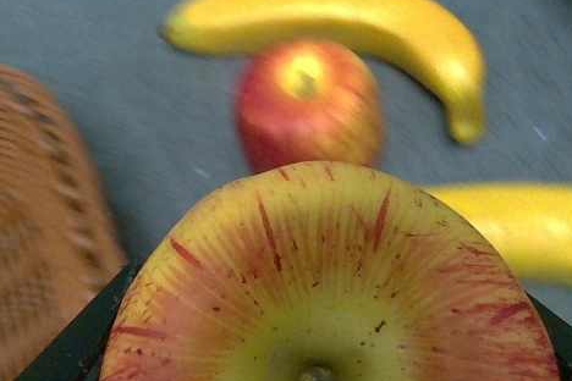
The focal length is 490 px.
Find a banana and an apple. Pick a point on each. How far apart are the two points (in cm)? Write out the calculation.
Banana: pixel (383, 20), depth ≈ 26.4 cm
Apple: pixel (320, 310), depth ≈ 6.6 cm
Offset across the image ≈ 11.7 cm
Depth offset = 26.4 - 6.6 = 19.8 cm
Total distance = √(offset across the image² + depth offset²) = √(11.7² + 19.8²) = 23.0 cm
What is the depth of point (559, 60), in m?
0.271
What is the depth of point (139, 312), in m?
0.067
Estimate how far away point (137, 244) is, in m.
0.233
